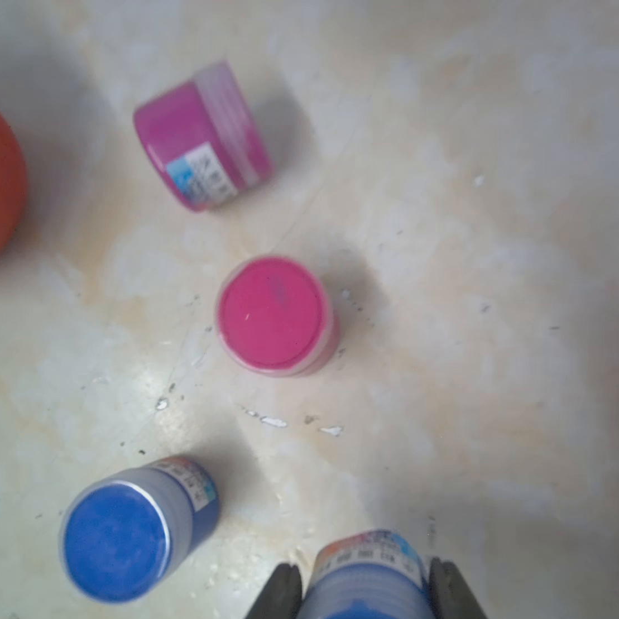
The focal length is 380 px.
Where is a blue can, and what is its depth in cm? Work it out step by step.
Location: (140, 519)
Opposite edges: (101, 481), (174, 570)
Apparent span = sqrt((174 - 101)^2 + (570 - 481)^2) = 115 px
Real span: about 3.0 cm
Depth = focal length * real span / apparent span = 380 * 3.0 / 115 = 9.9 cm
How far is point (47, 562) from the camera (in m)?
0.135
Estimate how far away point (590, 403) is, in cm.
13.2
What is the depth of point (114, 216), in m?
0.141
